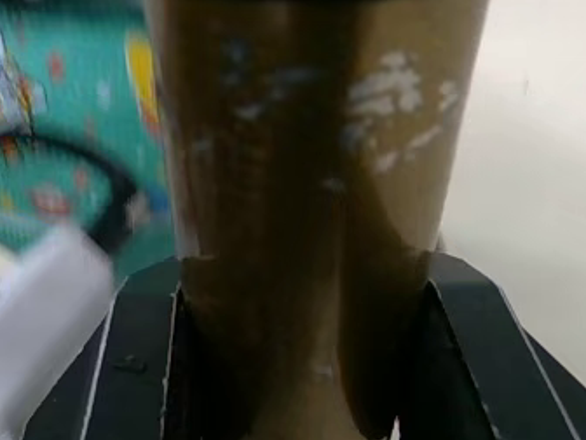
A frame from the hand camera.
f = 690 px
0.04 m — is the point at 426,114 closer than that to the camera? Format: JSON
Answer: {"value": false}
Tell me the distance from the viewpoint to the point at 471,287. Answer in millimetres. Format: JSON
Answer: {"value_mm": 77}
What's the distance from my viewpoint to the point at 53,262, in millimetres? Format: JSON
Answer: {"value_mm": 121}
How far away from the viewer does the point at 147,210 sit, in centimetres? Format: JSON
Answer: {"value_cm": 17.8}
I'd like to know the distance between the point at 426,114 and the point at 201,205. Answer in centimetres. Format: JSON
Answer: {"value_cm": 2.1}
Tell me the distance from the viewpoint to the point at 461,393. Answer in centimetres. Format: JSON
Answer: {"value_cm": 6.6}
